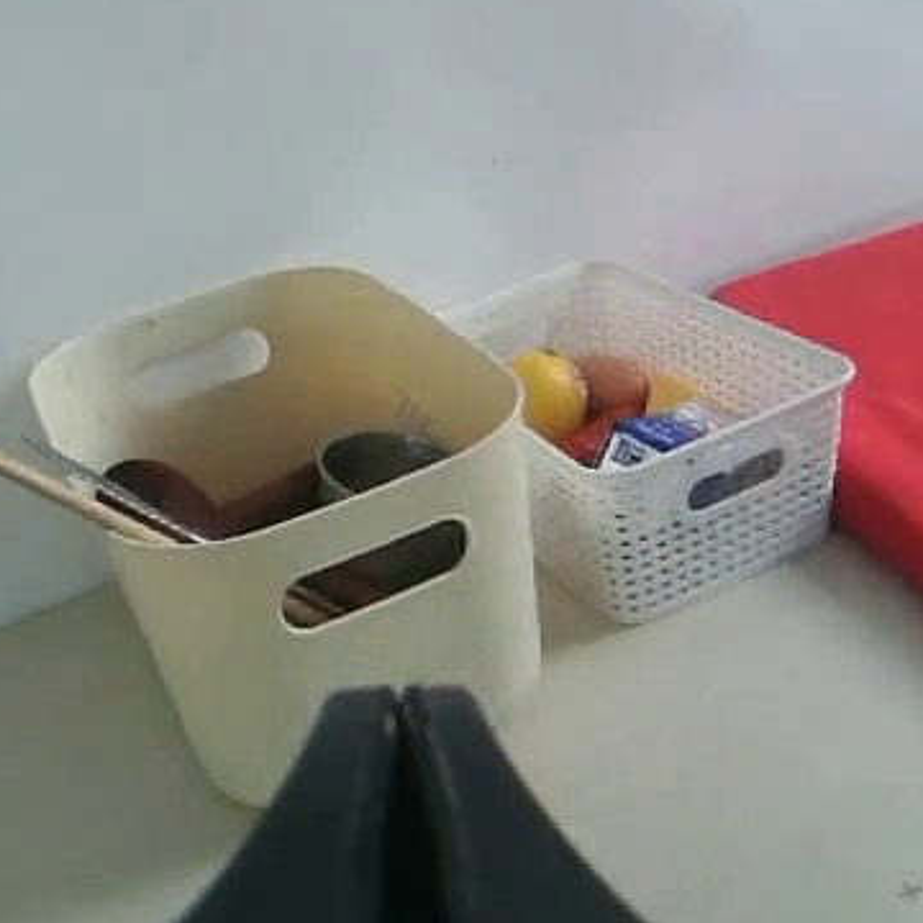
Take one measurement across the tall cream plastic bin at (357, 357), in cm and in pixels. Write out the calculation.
Real size ≈ 15.9 cm
Opposite edges: (123, 586), (520, 441)
Apparent size = √((520 - 123)² + (586 - 441)²) = 423 px
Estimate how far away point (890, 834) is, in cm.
45.8
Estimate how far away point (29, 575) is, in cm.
67.0
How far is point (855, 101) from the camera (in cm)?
80.0
